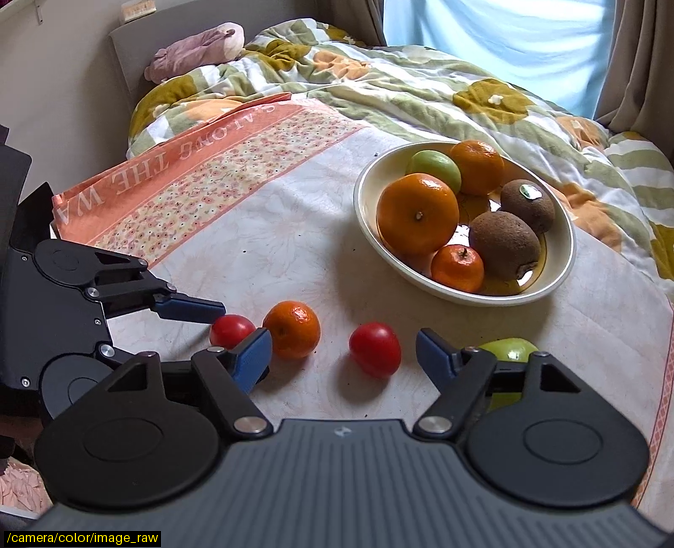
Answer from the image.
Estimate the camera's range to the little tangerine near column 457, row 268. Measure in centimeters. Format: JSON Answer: {"answer_cm": 20}
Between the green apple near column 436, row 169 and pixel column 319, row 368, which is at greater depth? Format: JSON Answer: {"answer": "green apple near column 436, row 169"}
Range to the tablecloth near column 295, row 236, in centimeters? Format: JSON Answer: {"answer_cm": 27}
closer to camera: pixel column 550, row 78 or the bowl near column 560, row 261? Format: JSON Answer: {"answer": "bowl near column 560, row 261"}
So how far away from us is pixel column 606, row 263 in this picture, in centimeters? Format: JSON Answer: {"answer_cm": 24}
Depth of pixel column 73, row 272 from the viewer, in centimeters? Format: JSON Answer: {"answer_cm": 12}
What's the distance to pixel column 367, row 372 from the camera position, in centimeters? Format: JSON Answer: {"answer_cm": 19}
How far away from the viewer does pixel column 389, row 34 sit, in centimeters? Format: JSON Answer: {"answer_cm": 137}
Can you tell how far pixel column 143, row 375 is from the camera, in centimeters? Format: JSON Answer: {"answer_cm": 7}
